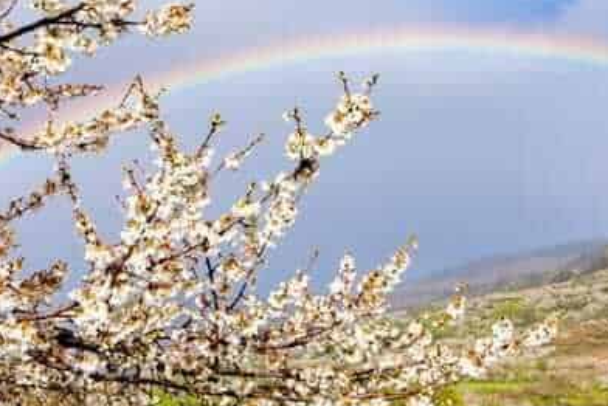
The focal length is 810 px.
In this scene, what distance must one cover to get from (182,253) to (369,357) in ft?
6.80

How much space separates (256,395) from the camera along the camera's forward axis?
7.31 m

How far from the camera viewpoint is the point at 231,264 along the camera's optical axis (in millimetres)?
7688

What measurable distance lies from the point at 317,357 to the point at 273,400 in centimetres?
131

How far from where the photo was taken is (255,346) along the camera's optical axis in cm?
722

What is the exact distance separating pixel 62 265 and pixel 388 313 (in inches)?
134

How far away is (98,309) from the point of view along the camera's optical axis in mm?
6096

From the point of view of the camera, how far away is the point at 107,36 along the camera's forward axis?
6795 millimetres

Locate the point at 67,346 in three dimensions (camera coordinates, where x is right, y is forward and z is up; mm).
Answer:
(-1722, 6400, -1090)

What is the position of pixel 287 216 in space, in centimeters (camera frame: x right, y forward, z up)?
(-12, 768, -14)

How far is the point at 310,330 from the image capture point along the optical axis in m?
7.60

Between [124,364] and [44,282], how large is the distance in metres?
2.44

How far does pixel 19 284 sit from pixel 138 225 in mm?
1960

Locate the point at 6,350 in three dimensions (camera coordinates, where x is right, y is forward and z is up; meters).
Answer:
(-1.88, 5.63, -0.98)

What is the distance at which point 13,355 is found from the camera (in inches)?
233

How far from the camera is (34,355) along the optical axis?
254 inches

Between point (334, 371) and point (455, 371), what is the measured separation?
1.14 m

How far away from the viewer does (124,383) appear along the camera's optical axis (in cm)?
700
